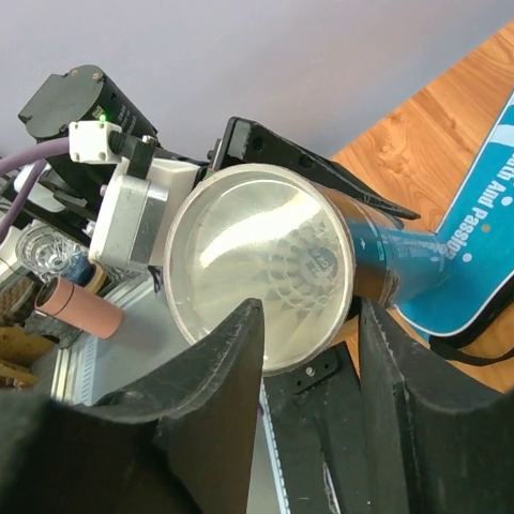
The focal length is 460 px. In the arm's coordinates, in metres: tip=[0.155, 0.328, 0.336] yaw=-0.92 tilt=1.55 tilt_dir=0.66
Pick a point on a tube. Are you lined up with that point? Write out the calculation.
Tube: pixel (56, 147)
Where the gripper would land if lowered vertically: (308, 322)
Offset right in the picture ≈ -0.125 m
Offset up in the picture ≈ 0.118 m
Picture right, in the arm's axes = (cos(yaw), sin(yaw)) = (cos(-0.92), sin(-0.92)) = (0.606, -0.796)
Picture up, in the arm's axes = (-sin(yaw), cos(yaw)) = (0.796, 0.606)
Move = offset right * picture right + offset up * picture up = -0.125 * (0.606, -0.796) + 0.118 * (0.796, 0.606) = (0.018, 0.171) m
New position = tip + move = (0.155, 0.328) + (0.018, 0.171) = (0.173, 0.499) m
Length of the move = sqrt(0.018^2 + 0.171^2) = 0.172 m
Lined up (within 0.02 m)? 0.172 >= 0.02, so no
